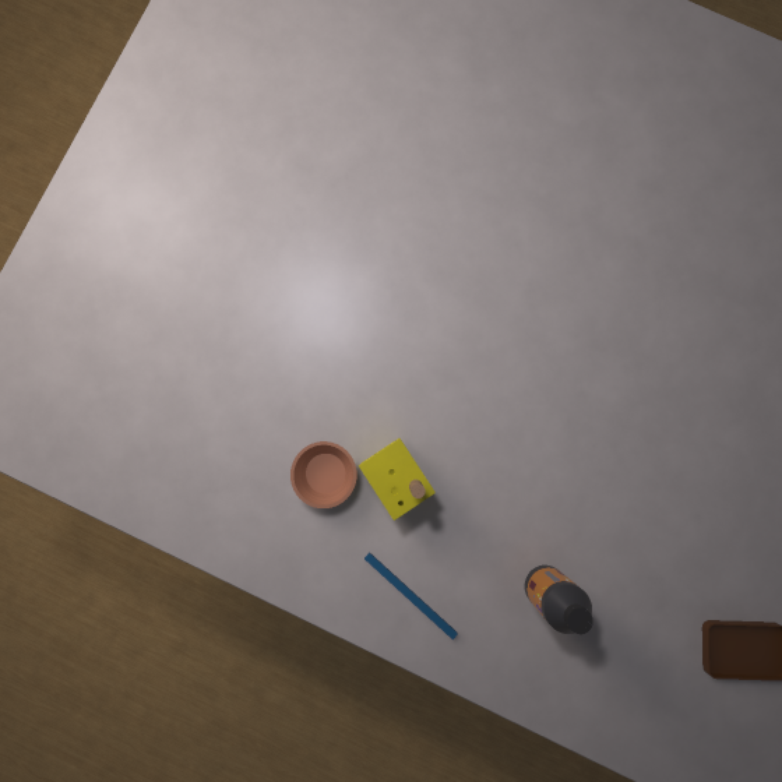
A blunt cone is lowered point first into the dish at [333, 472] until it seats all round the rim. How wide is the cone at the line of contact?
approximately 8.3 cm

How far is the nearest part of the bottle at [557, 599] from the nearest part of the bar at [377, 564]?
approximately 11.1 cm

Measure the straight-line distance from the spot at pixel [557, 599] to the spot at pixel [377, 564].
approximately 24.3 cm

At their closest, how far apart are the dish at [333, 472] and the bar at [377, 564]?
approximately 8.5 cm

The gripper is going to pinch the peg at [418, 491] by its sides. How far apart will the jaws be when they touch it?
approximately 1.8 cm

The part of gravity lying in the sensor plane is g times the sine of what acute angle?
approximately 5 degrees

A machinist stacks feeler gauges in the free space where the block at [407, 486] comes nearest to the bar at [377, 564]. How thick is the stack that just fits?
approximately 6.4 cm

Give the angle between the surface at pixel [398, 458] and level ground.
approximately 0 degrees

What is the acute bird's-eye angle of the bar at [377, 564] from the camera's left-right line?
approximately 42 degrees

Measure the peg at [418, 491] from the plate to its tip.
approximately 5.1 cm

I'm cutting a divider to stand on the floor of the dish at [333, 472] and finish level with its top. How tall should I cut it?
approximately 2.2 cm

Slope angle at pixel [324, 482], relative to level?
approximately 0 degrees

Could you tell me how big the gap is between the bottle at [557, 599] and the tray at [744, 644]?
approximately 19.9 cm

